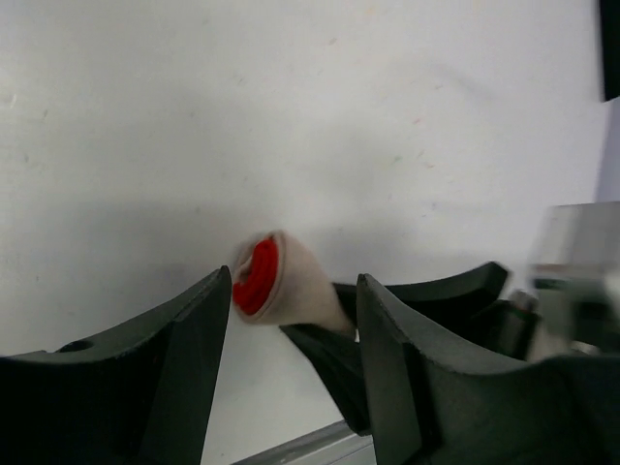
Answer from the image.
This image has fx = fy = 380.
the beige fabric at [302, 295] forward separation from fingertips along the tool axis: 2.3 cm
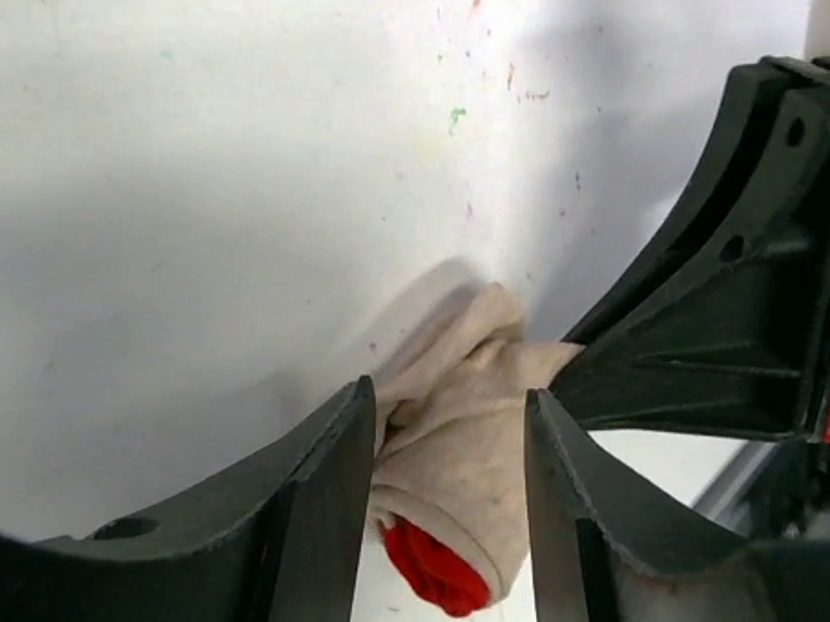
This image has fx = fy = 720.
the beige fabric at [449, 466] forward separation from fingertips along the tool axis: 0.7 cm
